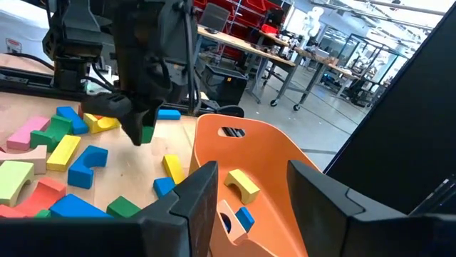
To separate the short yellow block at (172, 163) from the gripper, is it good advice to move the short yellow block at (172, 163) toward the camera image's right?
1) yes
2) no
2) no

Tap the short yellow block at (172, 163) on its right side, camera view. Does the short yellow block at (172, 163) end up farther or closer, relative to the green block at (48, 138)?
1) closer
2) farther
1) closer

